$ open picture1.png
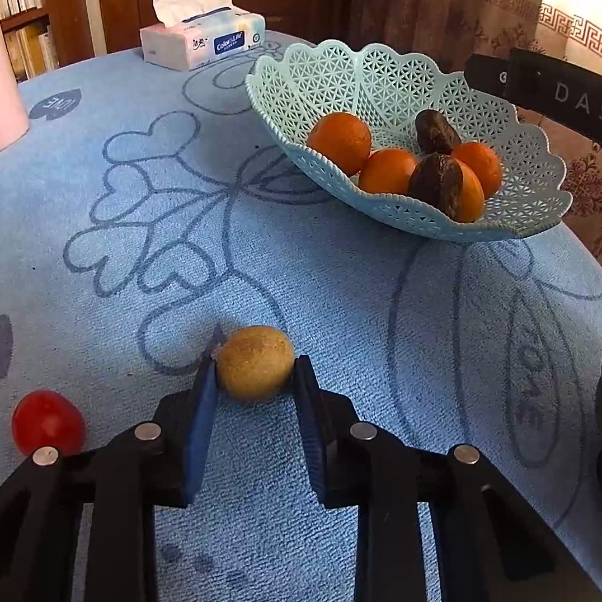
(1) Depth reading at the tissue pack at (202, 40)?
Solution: approximately 30.1 centimetres
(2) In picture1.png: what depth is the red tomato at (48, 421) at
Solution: approximately 9.5 centimetres
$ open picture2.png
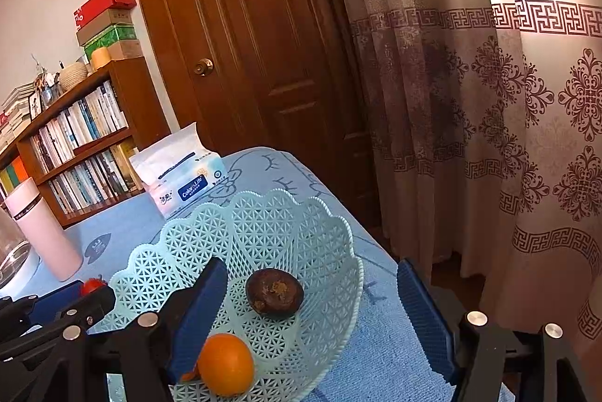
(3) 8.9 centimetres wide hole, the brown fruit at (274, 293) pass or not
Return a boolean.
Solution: true
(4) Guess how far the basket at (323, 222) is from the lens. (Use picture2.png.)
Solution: approximately 21.8 centimetres
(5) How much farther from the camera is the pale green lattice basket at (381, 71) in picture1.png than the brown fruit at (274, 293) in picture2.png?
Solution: 4.6 centimetres
